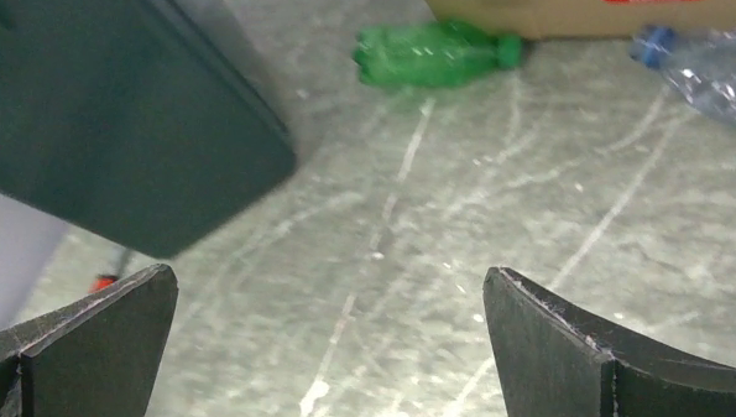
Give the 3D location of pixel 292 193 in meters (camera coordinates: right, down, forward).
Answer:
(-0.082, -0.016, 0.576)

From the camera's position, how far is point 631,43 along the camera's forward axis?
0.438m

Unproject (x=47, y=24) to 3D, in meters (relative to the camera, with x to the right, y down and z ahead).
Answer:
(-0.226, -0.130, 0.368)

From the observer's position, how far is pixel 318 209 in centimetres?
54.8

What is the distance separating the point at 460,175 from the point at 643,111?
0.155 meters

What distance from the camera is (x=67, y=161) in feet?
1.505

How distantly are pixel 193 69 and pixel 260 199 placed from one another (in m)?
0.183

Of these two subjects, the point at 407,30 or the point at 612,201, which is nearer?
the point at 612,201

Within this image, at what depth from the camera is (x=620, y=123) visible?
440 millimetres

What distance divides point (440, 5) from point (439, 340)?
12.18 inches

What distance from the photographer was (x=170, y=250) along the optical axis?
23.60 inches

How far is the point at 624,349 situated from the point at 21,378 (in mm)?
95

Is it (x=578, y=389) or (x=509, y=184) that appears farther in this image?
(x=509, y=184)

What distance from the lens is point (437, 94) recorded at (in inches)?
21.53

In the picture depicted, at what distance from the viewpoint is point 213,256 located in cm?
58.5

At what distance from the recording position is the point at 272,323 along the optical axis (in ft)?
1.659

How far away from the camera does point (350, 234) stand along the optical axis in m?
0.513

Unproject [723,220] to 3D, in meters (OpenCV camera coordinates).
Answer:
(0.242, 0.009, 0.371)

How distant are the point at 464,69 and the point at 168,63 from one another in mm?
270

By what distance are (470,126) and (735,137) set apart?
0.206 m

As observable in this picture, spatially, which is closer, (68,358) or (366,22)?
(68,358)

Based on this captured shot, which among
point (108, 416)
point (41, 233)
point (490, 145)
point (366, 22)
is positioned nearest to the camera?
point (108, 416)

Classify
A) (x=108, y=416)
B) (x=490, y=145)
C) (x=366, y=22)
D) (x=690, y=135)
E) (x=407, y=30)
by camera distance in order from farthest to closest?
(x=366, y=22) → (x=407, y=30) → (x=490, y=145) → (x=690, y=135) → (x=108, y=416)
